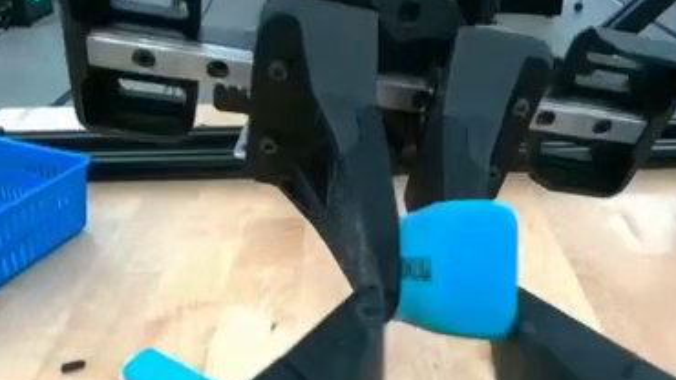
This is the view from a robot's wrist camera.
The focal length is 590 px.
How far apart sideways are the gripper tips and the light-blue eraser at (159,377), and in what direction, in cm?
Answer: left: 12.4 cm
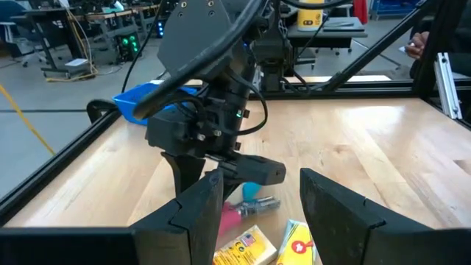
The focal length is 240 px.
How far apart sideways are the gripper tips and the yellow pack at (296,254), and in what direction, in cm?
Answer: right: 4.7 cm
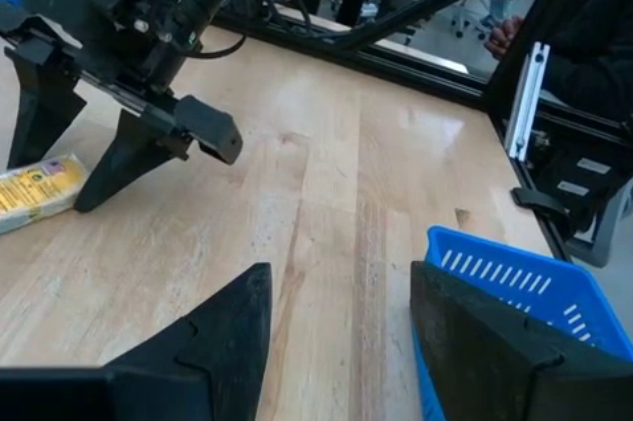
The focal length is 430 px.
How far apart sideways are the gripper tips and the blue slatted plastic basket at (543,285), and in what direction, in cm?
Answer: right: 14.7 cm
